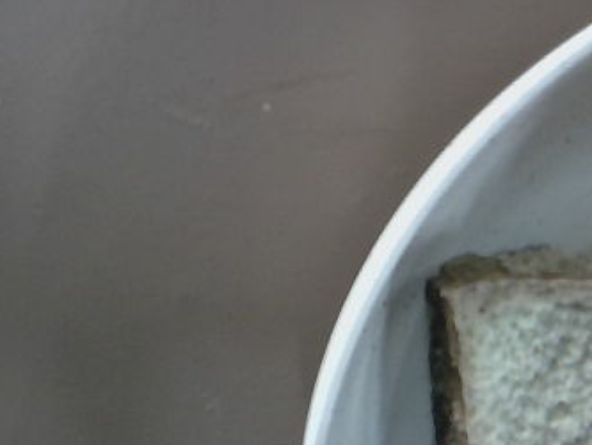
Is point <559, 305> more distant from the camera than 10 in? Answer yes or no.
no
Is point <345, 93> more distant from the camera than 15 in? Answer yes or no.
no
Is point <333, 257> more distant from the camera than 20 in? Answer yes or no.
no
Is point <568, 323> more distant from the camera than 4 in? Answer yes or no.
yes
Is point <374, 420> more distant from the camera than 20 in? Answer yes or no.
no
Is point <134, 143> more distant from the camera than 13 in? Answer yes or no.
no
